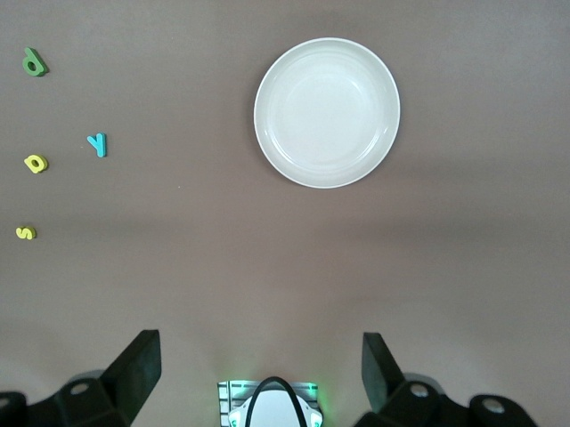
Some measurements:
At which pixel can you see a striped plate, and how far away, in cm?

I can't answer that: there isn't a striped plate in the photo.

Give the pixel coordinates of the beige plate.

(326,112)

please estimate depth for the point at (450,60)
Use cm. No need to be exact. Tell me briefly.

Estimated at 46 cm.

Range to the point at (44,248) in cm? No need to be exact. Tell me briefly.

57 cm, roughly.

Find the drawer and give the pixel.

I can't spot any drawer.

